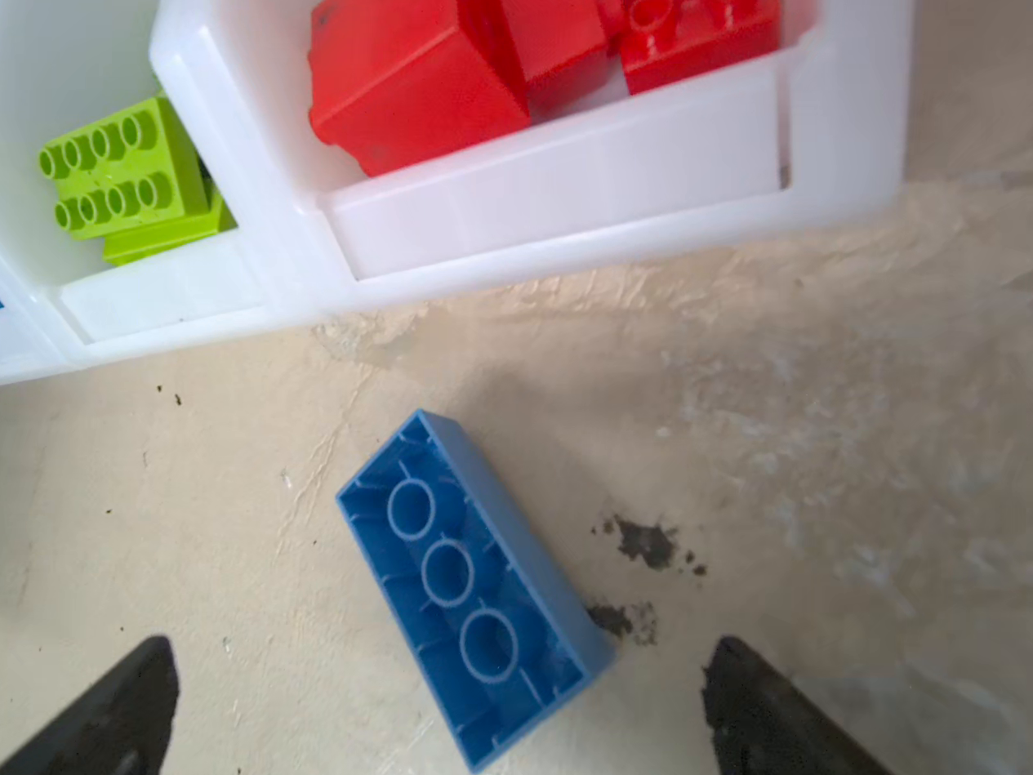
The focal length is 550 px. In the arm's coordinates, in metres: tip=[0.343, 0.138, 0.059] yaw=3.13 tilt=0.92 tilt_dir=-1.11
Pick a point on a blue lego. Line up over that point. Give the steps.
Blue lego: at (509, 644)
Spot straight below the gripper: (488, 661)
Offset right in the image ≈ 0.002 m
Offset up in the image ≈ 0.002 m
Image right, in the arm's axes = (cos(yaw), sin(yaw)) = (cos(3.13), sin(3.13)) = (-1.000, 0.012)
Image up, in the arm's axes = (-sin(yaw), cos(yaw)) = (-0.012, -1.000)
Move = offset right × image right + offset up × image up = 0.002 × (-1.000, 0.012) + 0.002 × (-0.012, -1.000) = (-0.002, -0.002) m
Target = tip + move = (0.343, 0.138) + (-0.002, -0.002) = (0.341, 0.136) m
Distance to move = √((-0.002)² + (-0.002)²) = 0.003 m
Lined up already (within 0.02 m)? 0.003 < 0.02, so yes
